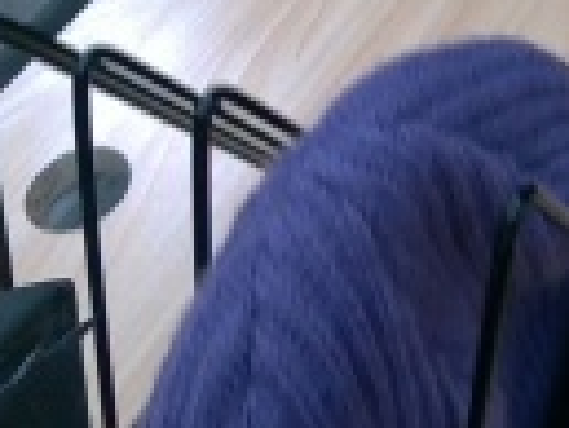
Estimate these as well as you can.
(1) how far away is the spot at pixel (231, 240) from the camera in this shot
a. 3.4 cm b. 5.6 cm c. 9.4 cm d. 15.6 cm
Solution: d.
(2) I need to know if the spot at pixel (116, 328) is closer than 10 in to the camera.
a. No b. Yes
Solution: a.
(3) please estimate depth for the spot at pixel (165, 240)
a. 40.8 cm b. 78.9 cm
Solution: a.
